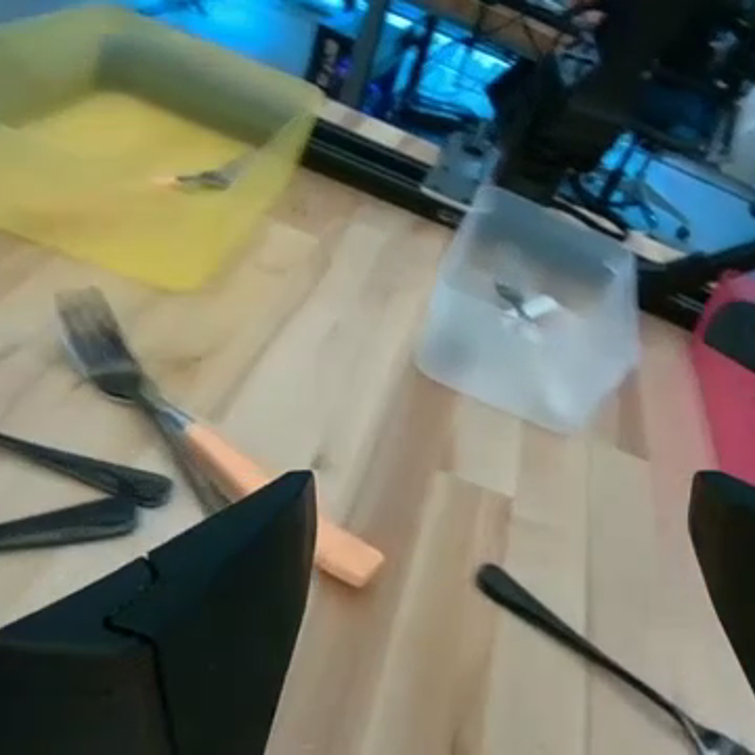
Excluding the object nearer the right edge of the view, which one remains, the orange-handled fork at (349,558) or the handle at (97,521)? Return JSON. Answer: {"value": "the handle"}
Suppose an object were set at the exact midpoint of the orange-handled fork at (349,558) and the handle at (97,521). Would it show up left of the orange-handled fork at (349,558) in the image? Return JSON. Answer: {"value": "yes"}
